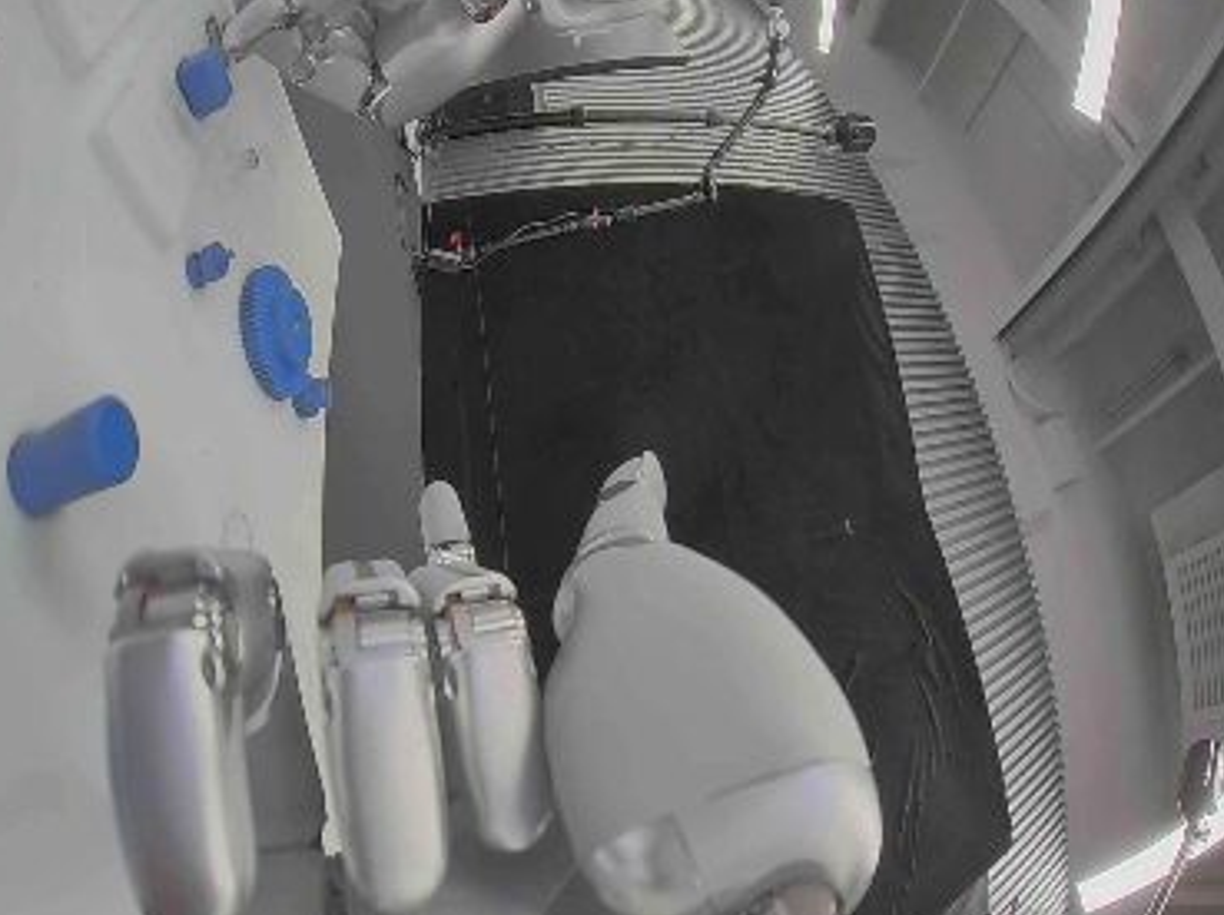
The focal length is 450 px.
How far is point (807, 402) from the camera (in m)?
1.053
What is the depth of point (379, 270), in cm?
47.0
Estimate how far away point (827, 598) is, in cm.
95.9
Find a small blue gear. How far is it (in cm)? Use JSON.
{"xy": [276, 333], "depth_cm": 20.0}
